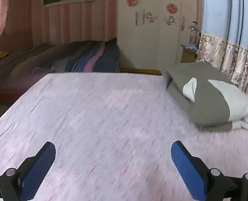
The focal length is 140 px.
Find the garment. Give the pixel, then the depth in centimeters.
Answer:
(208, 101), 30.8 centimeters

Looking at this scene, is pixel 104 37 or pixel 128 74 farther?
pixel 104 37

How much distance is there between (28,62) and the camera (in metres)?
1.48

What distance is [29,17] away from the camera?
2510 millimetres

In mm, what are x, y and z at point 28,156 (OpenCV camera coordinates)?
(-184, 110, 214)

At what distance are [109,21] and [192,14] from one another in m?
1.81

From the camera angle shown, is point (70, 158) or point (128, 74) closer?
point (70, 158)

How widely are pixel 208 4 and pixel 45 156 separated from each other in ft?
2.84

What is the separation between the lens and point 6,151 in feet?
0.69

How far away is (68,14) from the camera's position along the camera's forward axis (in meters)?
2.66

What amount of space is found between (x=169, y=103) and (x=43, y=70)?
54.46 inches

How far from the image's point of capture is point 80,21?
2781 millimetres

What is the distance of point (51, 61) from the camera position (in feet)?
4.68

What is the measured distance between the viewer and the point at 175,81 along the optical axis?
0.43 metres

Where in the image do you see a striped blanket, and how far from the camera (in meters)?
(77, 60), 1.495 meters

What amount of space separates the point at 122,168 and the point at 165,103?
26.4 centimetres

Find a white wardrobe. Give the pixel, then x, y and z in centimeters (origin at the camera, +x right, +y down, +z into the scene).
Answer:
(158, 21), at (67.5, -150.0, 233.5)

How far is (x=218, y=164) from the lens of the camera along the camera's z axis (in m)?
0.22

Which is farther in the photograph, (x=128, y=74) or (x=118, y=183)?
(x=128, y=74)

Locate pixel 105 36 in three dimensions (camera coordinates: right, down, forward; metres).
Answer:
(-0.408, -1.472, 3.012)
